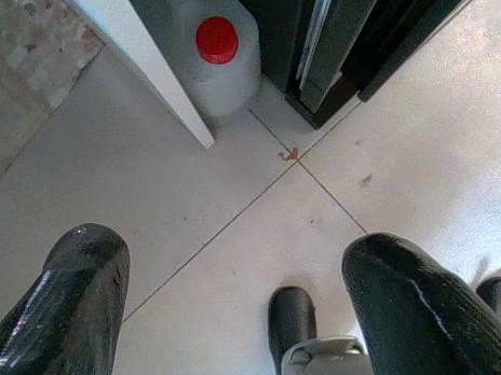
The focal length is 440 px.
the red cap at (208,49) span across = 4.4 cm.
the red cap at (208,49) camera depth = 45.3 cm.
